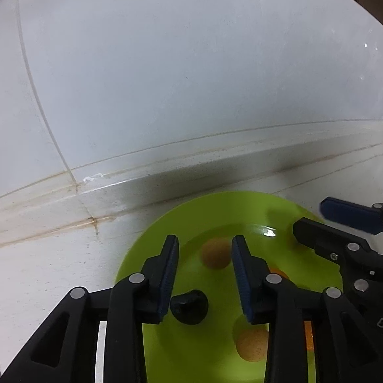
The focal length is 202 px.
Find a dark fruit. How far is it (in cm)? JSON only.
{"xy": [189, 306], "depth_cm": 12.4}
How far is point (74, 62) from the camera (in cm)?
9.5
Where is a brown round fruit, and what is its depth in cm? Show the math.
Location: (216, 253)
Endpoints: (215, 237), (215, 270)
Size in pixels = 270 − 237 = 33 px
Physical size ≈ 2.8 cm
Depth = focal length × physical size ÷ size in pixels = 202 × 2.8 ÷ 33 = 17.1 cm
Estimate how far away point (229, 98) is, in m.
0.17
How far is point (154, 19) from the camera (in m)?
0.10
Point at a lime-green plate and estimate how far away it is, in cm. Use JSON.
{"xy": [175, 223], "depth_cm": 17.8}
